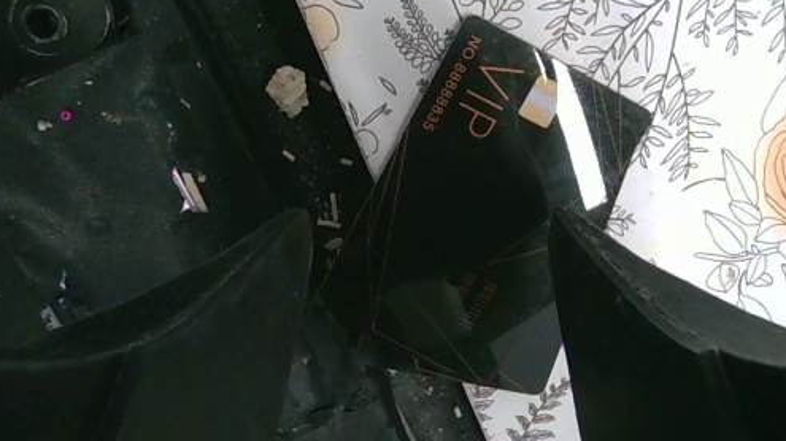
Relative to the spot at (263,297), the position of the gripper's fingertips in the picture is higher.
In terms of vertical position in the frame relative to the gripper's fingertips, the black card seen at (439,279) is further down.
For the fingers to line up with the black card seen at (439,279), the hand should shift 0.1 inches right.
